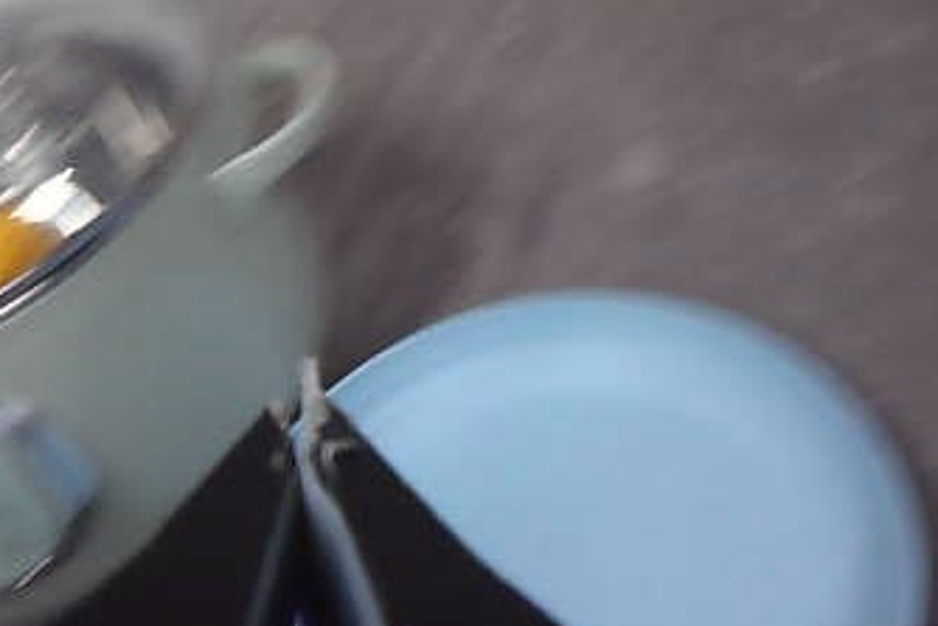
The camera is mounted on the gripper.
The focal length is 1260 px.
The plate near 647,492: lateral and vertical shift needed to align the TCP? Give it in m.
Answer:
right: 0.108 m and down: 0.157 m
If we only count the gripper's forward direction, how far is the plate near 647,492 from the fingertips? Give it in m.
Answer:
0.218 m
